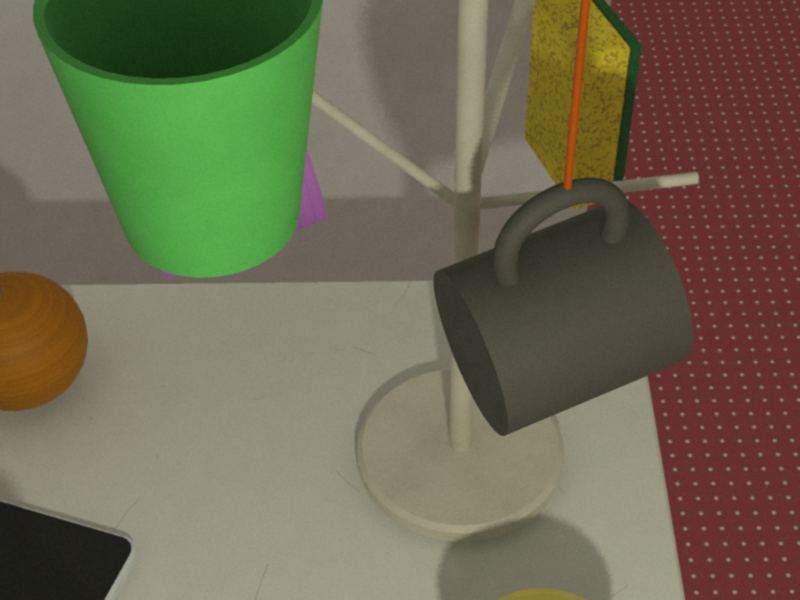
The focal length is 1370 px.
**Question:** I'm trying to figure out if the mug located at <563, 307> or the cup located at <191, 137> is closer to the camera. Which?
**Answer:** cup

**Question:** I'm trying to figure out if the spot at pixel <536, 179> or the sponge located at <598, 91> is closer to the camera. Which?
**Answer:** sponge located at <598, 91>

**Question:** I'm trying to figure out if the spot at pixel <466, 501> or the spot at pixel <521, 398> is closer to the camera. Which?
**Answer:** spot at pixel <521, 398>

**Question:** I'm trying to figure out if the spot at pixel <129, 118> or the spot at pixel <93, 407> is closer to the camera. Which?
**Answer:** spot at pixel <129, 118>

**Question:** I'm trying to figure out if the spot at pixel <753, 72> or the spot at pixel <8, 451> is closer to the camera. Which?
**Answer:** spot at pixel <8, 451>

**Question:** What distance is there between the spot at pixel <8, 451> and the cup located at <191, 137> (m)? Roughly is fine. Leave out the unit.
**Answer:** 0.45

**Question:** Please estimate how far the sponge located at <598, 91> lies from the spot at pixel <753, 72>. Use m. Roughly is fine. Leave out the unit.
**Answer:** 1.38

